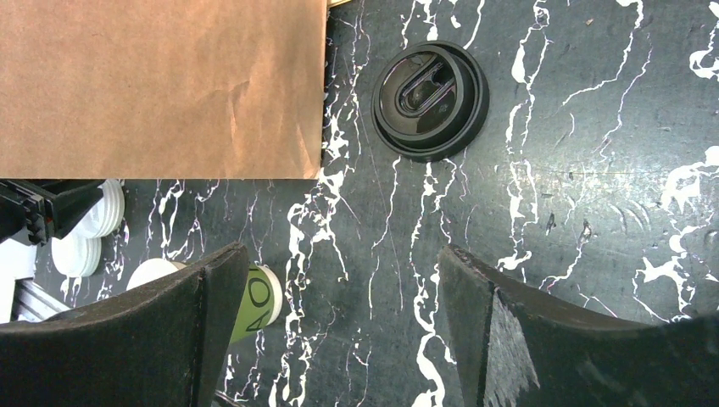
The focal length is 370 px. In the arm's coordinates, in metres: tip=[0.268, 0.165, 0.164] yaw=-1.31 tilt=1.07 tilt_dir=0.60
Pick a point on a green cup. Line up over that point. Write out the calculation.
Green cup: at (260, 305)
Going straight down, the gripper lands at: (452, 247)
Error right in the image ≈ -0.169 m
Error up in the image ≈ -0.051 m
Image right, in the arm's axes = (cos(yaw), sin(yaw)) = (cos(-1.31), sin(-1.31)) = (0.258, -0.966)
Image up, in the arm's axes = (-sin(yaw), cos(yaw)) = (0.966, 0.258)
Move = error right * image right + error up * image up = -0.169 * (0.258, -0.966) + (-0.051) * (0.966, 0.258) = (-0.093, 0.150) m
New position = tip + move = (0.268, 0.165) + (-0.093, 0.150) = (0.175, 0.315) m
Distance to move = sqrt((-0.093)^2 + 0.150^2) = 0.176 m
Lined up before the move (within 0.02 m)? 0.176 >= 0.02, so no
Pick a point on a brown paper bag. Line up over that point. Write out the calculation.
Brown paper bag: at (158, 89)
Going straight down, the gripper lands at: (452, 247)
Error right in the image ≈ -0.115 m
Error up in the image ≈ 0.091 m
Image right, in the arm's axes = (cos(yaw), sin(yaw)) = (cos(-1.31), sin(-1.31)) = (0.258, -0.966)
Image up, in the arm's axes = (-sin(yaw), cos(yaw)) = (0.966, 0.258)
Move = error right * image right + error up * image up = -0.115 * (0.258, -0.966) + 0.091 * (0.966, 0.258) = (0.058, 0.135) m
New position = tip + move = (0.268, 0.165) + (0.058, 0.135) = (0.326, 0.300) m
Distance to move = sqrt(0.058^2 + 0.135^2) = 0.147 m
Lined up before the move (within 0.02 m)? 0.147 >= 0.02, so no
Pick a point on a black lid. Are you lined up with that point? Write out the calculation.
Black lid: at (430, 97)
Going straight down, the gripper lands at: (452, 247)
Error right in the image ≈ -0.003 m
Error up in the image ≈ 0.106 m
Image right, in the arm's axes = (cos(yaw), sin(yaw)) = (cos(-1.31), sin(-1.31)) = (0.258, -0.966)
Image up, in the arm's axes = (-sin(yaw), cos(yaw)) = (0.966, 0.258)
Move = error right * image right + error up * image up = -0.003 * (0.258, -0.966) + 0.106 * (0.966, 0.258) = (0.102, 0.030) m
New position = tip + move = (0.268, 0.165) + (0.102, 0.030) = (0.370, 0.195) m
Distance to move = sqrt(0.102^2 + 0.030^2) = 0.106 m
Lined up (within 0.02 m)? 0.106 >= 0.02, so no
